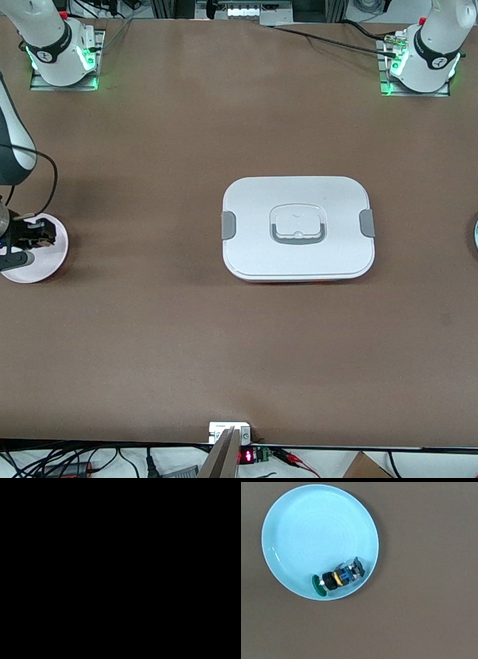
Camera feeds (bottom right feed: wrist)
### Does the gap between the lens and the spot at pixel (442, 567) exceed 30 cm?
yes

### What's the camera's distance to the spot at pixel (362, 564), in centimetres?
57.5 cm

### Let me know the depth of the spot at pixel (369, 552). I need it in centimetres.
56.7 cm

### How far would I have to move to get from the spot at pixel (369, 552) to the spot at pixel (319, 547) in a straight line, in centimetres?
8.3 cm

